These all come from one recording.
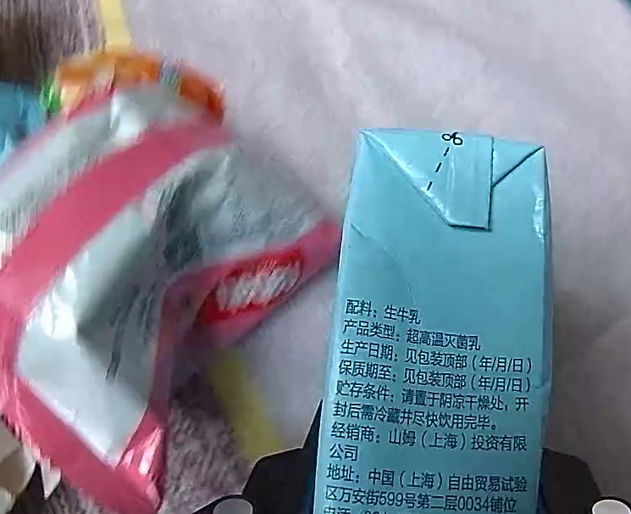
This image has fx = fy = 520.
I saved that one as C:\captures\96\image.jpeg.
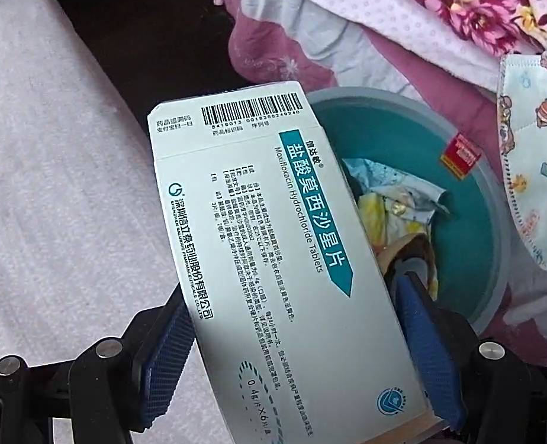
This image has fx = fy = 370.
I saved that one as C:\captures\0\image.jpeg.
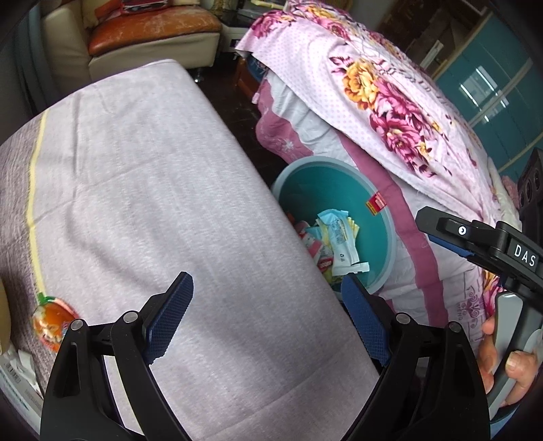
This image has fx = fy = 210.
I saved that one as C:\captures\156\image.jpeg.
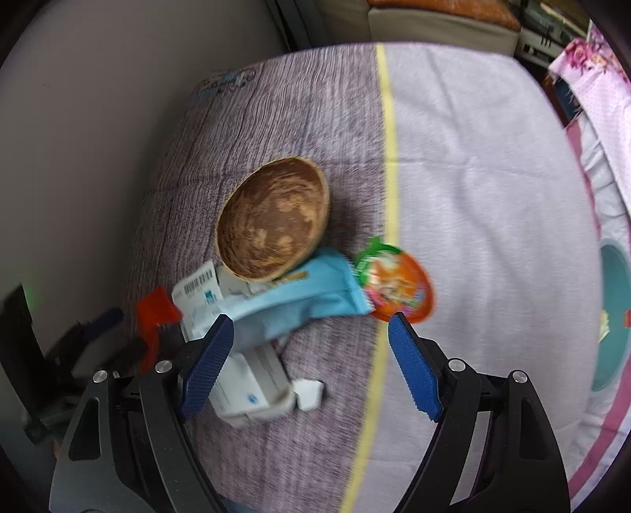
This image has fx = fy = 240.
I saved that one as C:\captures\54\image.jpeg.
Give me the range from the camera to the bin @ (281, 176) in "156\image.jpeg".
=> 28.9 cm.
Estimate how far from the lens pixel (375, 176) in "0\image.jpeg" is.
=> 35.7 cm.
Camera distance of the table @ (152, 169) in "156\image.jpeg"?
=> 17.9 cm.
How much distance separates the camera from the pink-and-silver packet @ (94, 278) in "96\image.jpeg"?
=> 9.6 cm.
